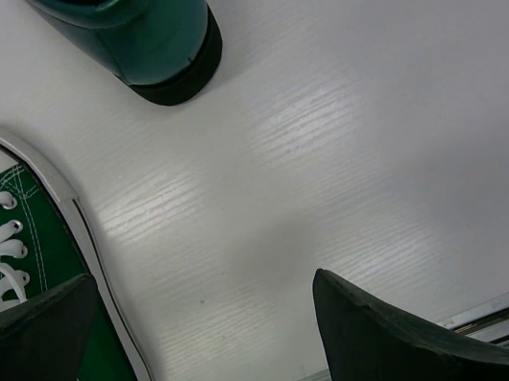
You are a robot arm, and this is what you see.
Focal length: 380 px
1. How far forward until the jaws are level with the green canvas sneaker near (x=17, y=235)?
Looks like 3.1 in.
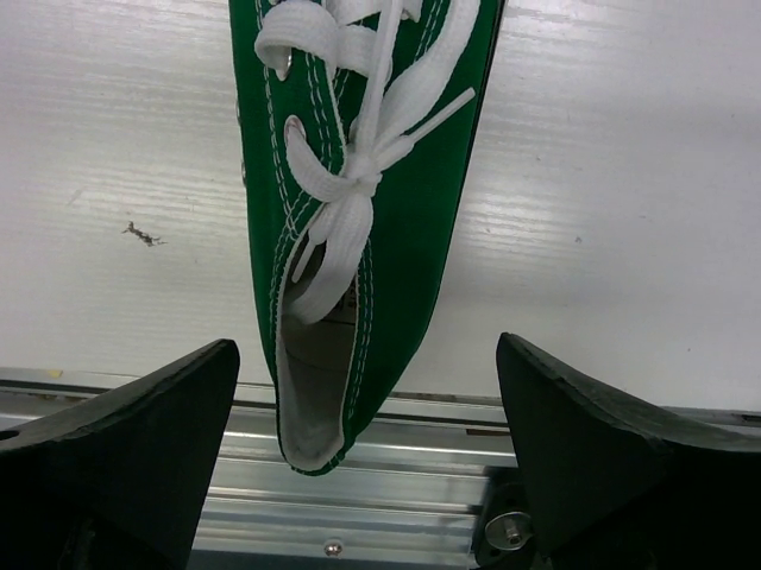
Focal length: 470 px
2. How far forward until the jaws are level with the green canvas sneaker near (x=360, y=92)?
Looks like 0.6 in.
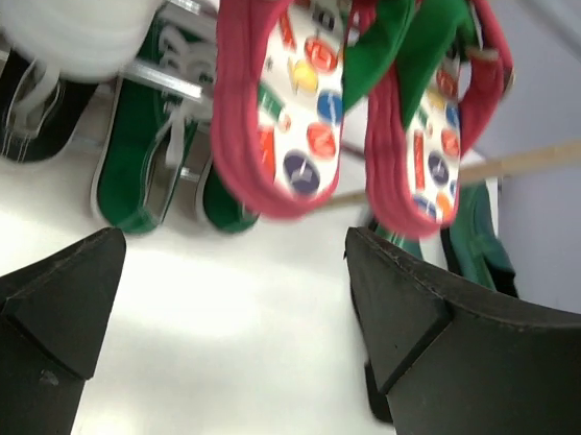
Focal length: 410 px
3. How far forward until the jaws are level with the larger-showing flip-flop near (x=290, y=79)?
Looks like 4.9 in.
